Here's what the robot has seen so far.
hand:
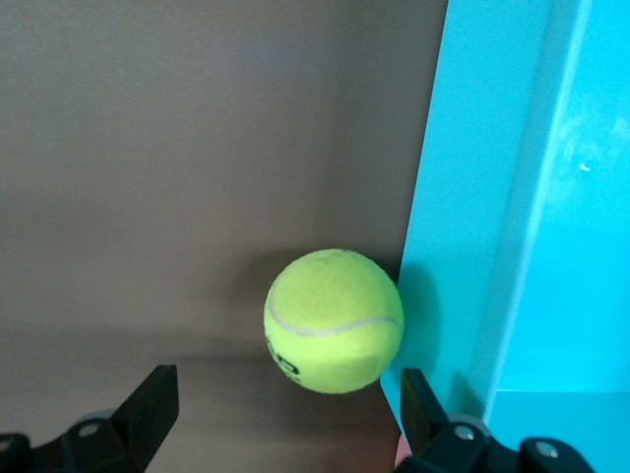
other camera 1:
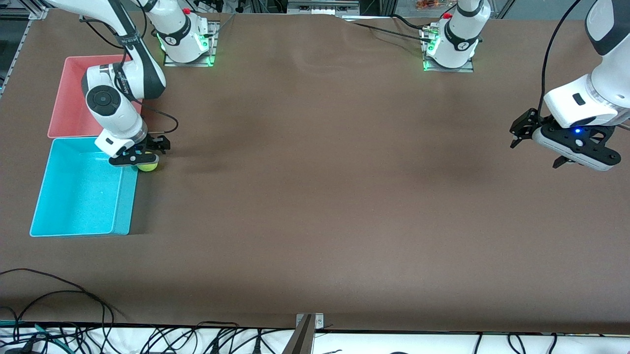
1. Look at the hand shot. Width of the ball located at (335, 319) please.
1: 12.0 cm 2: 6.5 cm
2
